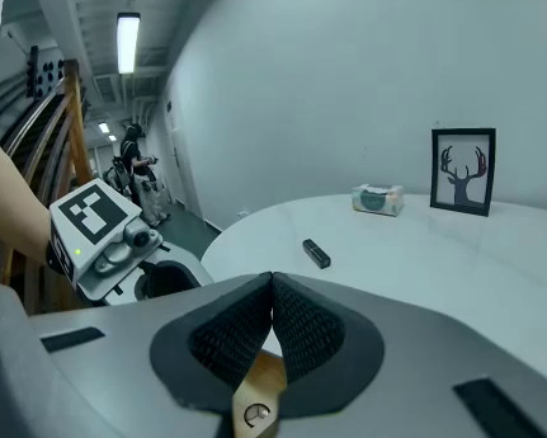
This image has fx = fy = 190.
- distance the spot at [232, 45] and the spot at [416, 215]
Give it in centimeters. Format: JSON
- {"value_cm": 136}
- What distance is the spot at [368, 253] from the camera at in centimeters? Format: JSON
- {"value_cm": 35}
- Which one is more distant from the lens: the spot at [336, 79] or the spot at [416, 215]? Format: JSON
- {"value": "spot at [336, 79]"}
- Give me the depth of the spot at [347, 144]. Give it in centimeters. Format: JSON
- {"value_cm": 66}
